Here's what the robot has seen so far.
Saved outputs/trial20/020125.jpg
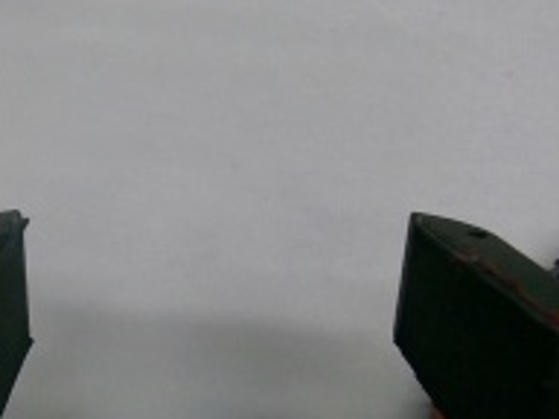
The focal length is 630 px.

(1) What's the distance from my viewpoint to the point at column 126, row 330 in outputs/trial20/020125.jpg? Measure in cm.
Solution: I'd estimate 12.0 cm.
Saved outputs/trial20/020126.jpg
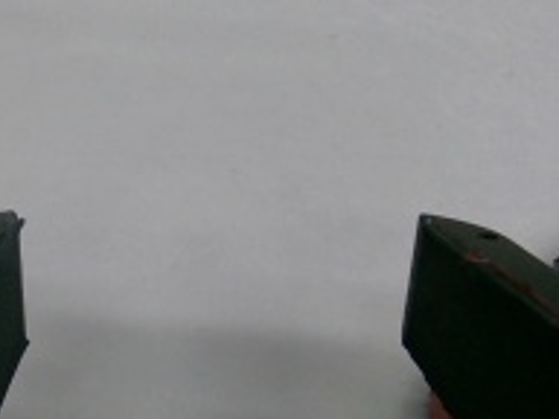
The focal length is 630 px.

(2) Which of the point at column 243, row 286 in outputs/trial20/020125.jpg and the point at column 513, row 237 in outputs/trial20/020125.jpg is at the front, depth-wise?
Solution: The point at column 243, row 286 in outputs/trial20/020125.jpg is in front.
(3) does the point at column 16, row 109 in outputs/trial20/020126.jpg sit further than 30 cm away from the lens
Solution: No
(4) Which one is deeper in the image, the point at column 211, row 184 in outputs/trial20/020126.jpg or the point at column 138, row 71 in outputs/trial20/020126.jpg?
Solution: The point at column 138, row 71 in outputs/trial20/020126.jpg, it's more distant.
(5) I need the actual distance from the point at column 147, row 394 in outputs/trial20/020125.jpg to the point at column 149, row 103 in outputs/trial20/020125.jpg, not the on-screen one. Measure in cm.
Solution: roughly 8.0 cm
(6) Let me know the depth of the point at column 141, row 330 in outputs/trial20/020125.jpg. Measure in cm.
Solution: It's about 12.1 cm away.
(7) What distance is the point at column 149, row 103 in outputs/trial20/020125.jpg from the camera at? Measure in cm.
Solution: It's roughly 16.3 cm from the lens.
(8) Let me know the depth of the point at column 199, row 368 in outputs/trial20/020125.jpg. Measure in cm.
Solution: Roughly 11.9 cm.
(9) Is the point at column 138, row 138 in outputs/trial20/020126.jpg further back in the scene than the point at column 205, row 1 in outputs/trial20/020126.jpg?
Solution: No
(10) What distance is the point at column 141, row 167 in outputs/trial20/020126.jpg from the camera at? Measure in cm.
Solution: I'd estimate 15.2 cm.
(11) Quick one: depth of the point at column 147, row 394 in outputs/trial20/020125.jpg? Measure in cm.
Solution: It's about 11.3 cm away.
